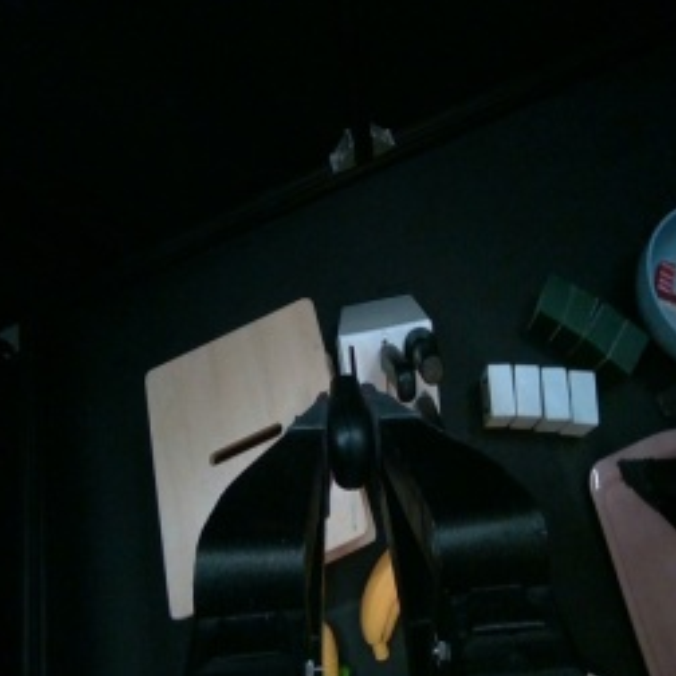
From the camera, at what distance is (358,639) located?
1.211ft

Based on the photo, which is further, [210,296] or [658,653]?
[210,296]

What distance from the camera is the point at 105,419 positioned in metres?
0.47

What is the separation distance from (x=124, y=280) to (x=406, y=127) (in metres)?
0.36

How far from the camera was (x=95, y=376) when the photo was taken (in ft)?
1.59

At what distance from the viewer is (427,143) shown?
0.49m

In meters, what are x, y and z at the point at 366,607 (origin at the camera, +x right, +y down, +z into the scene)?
(0.024, 0.171, 0.352)

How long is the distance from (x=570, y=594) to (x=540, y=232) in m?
0.27

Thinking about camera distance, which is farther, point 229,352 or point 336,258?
point 336,258

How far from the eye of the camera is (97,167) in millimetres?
401

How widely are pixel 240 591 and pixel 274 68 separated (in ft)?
1.26

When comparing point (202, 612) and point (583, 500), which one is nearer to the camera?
point (202, 612)

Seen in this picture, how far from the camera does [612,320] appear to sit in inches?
15.18

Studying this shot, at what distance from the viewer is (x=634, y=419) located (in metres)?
0.39

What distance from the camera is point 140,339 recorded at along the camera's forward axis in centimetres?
48.8

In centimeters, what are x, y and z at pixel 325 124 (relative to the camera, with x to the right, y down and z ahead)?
(-1.3, -17.1, 45.0)

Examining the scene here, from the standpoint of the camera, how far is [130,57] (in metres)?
0.34

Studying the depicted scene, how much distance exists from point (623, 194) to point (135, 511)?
577 mm

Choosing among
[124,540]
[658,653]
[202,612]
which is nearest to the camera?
[202,612]

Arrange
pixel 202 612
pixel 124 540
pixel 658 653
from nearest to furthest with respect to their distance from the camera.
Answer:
pixel 202 612 < pixel 658 653 < pixel 124 540

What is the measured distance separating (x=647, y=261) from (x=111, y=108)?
490mm

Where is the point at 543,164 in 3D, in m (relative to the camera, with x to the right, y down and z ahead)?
(0.233, -0.147, 0.475)

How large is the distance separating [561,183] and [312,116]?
28.0 cm
